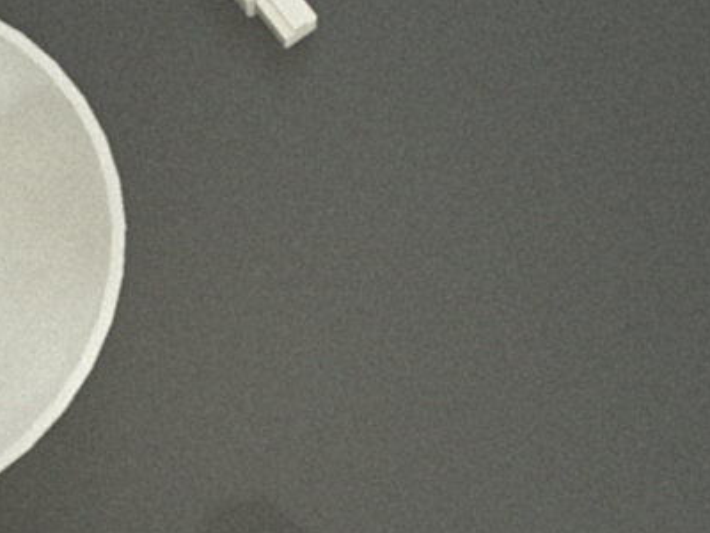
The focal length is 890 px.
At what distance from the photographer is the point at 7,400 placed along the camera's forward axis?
0.762 ft

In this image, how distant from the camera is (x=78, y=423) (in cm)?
24.6

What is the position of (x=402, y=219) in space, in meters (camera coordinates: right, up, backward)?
(0.014, 0.014, -0.263)

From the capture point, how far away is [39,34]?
26.7cm

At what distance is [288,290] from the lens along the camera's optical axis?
0.257 meters

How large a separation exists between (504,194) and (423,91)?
0.131 feet

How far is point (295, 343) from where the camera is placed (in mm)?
254

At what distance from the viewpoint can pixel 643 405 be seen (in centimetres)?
25.7

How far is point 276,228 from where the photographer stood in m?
0.260

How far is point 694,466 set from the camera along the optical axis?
0.255m

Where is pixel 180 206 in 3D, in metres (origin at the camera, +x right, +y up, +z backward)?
(-0.051, 0.017, -0.260)

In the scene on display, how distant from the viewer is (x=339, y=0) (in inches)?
10.83

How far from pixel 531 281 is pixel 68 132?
13.7 cm

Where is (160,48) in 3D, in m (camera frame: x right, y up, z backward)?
(-0.059, 0.066, -0.268)
